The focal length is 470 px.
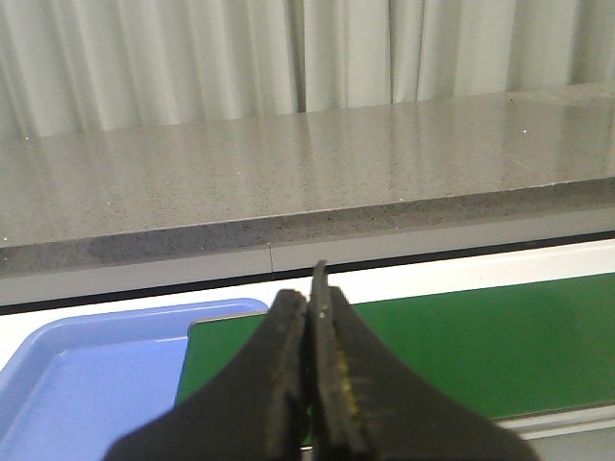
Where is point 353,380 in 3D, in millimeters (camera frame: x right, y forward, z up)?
(7, 72, -26)

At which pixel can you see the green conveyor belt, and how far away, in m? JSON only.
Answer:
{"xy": [461, 336], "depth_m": 0.399}

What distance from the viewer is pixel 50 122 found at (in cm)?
113.3

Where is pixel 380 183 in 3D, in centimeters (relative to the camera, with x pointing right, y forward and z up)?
(10.4, 68.5, 3.7)

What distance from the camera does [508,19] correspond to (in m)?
1.160

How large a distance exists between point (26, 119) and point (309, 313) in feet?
4.032

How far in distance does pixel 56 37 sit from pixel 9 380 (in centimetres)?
86.8

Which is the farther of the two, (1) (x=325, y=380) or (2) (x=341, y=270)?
(2) (x=341, y=270)

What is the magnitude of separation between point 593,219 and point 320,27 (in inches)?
29.74

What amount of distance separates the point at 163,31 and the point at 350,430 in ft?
3.807

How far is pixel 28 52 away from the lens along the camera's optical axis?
1.043 meters

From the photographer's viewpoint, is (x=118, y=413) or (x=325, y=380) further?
(x=118, y=413)

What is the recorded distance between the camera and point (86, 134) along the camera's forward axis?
1.139 metres

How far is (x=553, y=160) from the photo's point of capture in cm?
70.1

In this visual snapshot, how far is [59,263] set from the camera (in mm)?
593

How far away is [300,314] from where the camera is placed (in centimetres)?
9.8

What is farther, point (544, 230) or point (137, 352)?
point (544, 230)

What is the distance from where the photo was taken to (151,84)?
1.138 metres

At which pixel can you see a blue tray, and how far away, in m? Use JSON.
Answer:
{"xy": [87, 365], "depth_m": 0.503}
